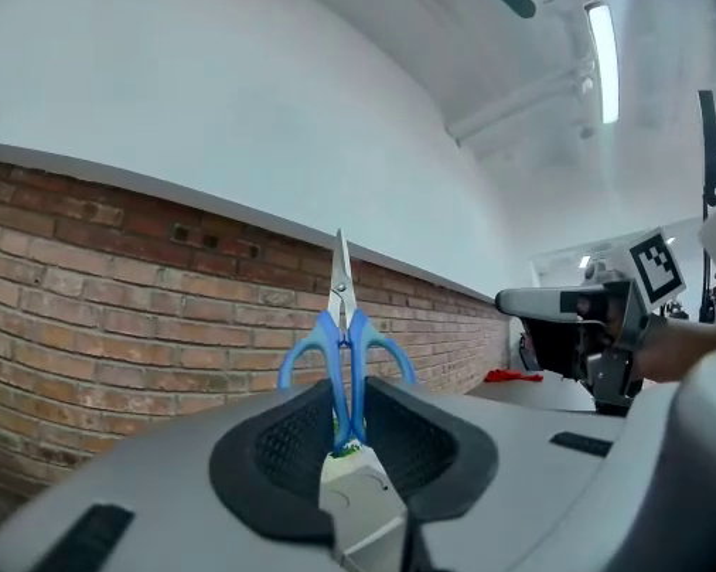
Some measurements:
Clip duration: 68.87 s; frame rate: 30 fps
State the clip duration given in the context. 68.87 s
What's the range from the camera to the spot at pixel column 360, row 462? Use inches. 21.4
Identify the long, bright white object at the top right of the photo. It is a ceiling strip light.
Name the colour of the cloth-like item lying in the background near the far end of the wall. It is red.
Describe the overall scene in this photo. A gripper with dark, textured fingers is in the foreground, with a pair of scissors standing upright between them. Behind is a wall that is brick below and pale above, and on the right another device carries a black-and-white square marker near someone's arm. A bright strip light hangs from the ceiling.
